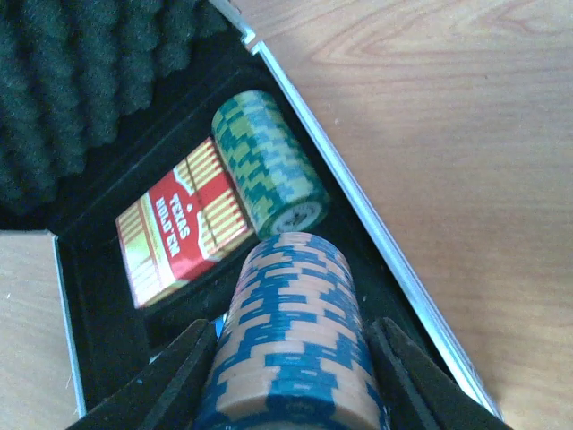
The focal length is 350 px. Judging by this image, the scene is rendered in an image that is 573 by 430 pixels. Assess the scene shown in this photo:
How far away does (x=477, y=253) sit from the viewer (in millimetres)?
151

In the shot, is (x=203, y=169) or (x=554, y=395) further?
(x=203, y=169)

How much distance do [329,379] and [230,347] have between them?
0.02m

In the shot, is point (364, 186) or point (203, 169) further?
point (203, 169)

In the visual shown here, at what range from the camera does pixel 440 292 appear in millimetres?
155

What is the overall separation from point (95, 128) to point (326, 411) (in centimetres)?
21.6

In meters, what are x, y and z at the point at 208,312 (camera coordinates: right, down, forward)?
(-0.045, 0.056, 0.201)

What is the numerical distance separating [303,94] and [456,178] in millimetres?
102

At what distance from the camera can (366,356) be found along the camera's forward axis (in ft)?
0.26

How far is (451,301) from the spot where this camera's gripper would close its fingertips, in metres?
0.09

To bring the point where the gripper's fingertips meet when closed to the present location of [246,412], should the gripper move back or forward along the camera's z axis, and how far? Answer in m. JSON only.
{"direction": "back", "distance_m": 0.033}

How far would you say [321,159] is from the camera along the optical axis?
0.17 m

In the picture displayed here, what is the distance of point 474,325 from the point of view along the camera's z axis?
0.15 meters

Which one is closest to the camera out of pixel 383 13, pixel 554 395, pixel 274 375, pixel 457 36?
pixel 274 375

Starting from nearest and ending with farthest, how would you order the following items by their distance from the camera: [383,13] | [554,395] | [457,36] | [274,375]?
[274,375] → [554,395] → [457,36] → [383,13]

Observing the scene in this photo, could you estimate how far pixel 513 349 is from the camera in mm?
138

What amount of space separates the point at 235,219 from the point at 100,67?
106 millimetres

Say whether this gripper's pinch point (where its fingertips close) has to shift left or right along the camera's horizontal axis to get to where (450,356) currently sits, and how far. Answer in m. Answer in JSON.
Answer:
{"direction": "right", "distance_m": 0.057}

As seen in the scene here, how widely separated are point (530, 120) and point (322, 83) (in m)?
0.11

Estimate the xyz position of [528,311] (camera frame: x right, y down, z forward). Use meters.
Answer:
(0.096, 0.039, 0.138)

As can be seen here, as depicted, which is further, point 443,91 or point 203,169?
point 203,169

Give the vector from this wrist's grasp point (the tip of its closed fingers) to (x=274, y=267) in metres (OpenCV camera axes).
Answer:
(-0.005, -0.019, 0.002)

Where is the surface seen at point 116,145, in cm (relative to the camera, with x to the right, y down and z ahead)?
(-11.1, -4.5, 22.6)

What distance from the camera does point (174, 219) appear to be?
20.9 cm

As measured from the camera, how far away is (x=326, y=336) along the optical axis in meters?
0.07

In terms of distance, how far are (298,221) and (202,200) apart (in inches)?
2.52

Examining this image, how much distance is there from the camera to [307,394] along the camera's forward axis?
0.06 meters
